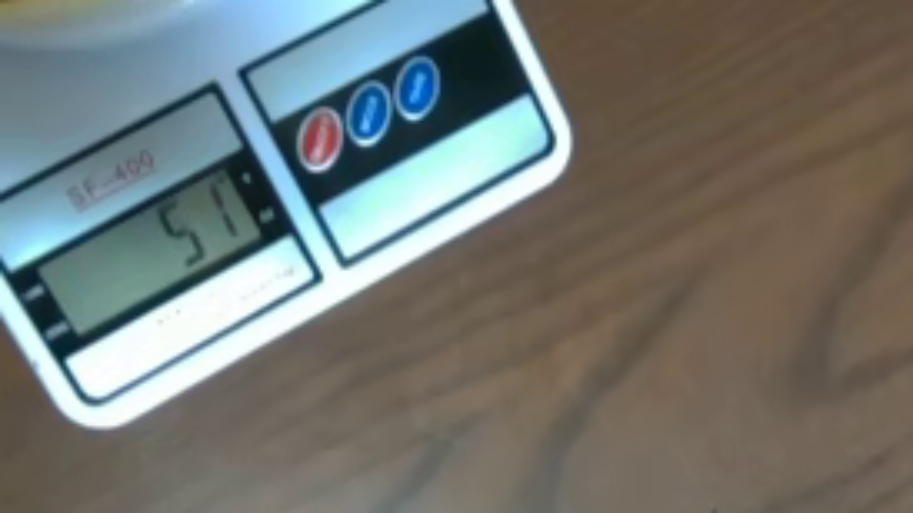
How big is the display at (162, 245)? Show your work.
Physical size ≈ 5.2 cm
Endpoints: (58, 300), (244, 203)
Size in pixels = √((244 − 58)² + (300 − 203)²) = 210 px
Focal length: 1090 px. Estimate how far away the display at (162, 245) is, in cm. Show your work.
Depth = focal length × physical size ÷ size in pixels = 1090 × 5.2 ÷ 210 = 27.0 cm
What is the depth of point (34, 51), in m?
0.26
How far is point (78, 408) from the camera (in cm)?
26.8
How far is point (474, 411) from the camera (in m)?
0.30
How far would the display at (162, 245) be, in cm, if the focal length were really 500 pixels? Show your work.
Depth = focal length × physical size ÷ size in pixels = 500 × 5.2 ÷ 210 = 12.4 cm
